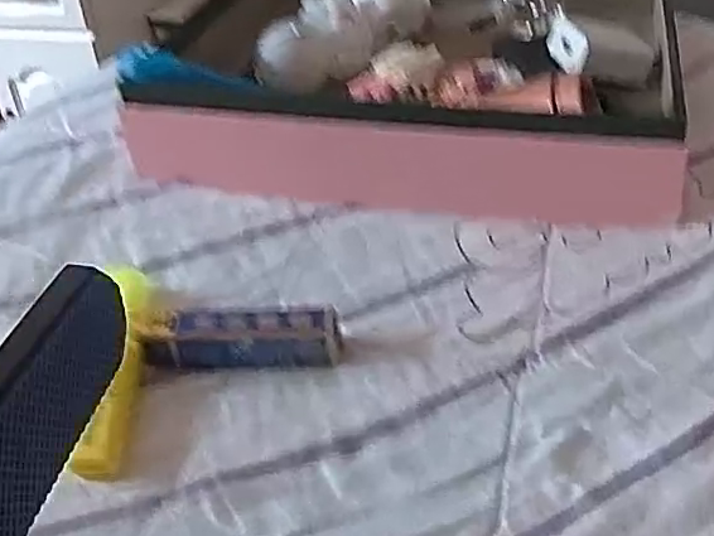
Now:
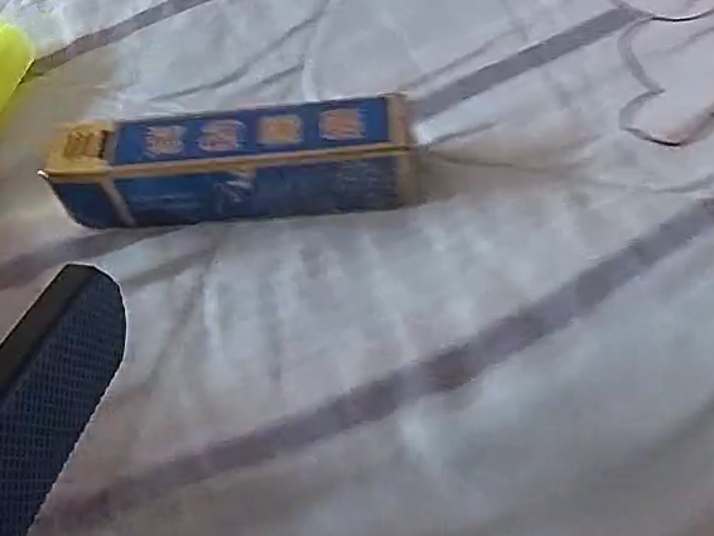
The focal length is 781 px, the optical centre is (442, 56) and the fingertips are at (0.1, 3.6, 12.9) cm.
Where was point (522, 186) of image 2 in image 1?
[396, 359]
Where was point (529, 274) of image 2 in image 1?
[393, 401]
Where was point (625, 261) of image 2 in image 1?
[445, 396]
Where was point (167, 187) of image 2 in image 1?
[204, 347]
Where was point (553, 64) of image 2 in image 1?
[422, 294]
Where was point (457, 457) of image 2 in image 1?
[346, 482]
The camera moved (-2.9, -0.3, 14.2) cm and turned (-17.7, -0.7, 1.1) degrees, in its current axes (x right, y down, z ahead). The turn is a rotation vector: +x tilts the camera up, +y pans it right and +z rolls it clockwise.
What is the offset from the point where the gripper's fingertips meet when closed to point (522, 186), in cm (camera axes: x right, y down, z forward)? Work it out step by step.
In image 1: (396, 359)
Lens distortion: significant, but it mostly cancels in the depth
Without the rotation = (396, 359) rotated by (17.7, 0.7, -1.1) degrees = (412, 104)
Parallax in x = 412 - 522 = -110 px
Pixels from centre = 412 - 442 = -30 px
Depth = (focal length * move right - pixels from centre * move ahead) / parallax = (781 * (-2.9) - (-30) * 14.2) / (-110) = (-2264.9 - (-426)) / (-110) = -1838.9 / (-110) = 16.7 cm
Right of the camera = (x - centre x) * depth / focal length = (522 - 442) * 16.7 / 781 = 1.7 cm
Down from the camera = (y - centre y) * depth / focal length = (186 - 56) * 16.7 / 781 = 2.8 cm
Offset = (right, down, depth) - fingertips = (1.7, 2.8, 16.7) - (0.1, 3.6, 12.9) = (1.6, -0.8, 3.8) cm
Is that point where the fingertips would close? no
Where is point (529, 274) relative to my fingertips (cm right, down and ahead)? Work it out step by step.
In image 1: (393, 401)
Lens distortion: too large to triangulate
Depth: about 14.4 cm
Right of the camera: about 1.6 cm
Down from the camera: about 4.2 cm
Offset = (right, down, depth) - fingertips = (1.6, 4.2, 14.4) - (0.1, 3.6, 12.9) = (1.5, 0.6, 1.5) cm
Is that point where the fingertips would close? maybe
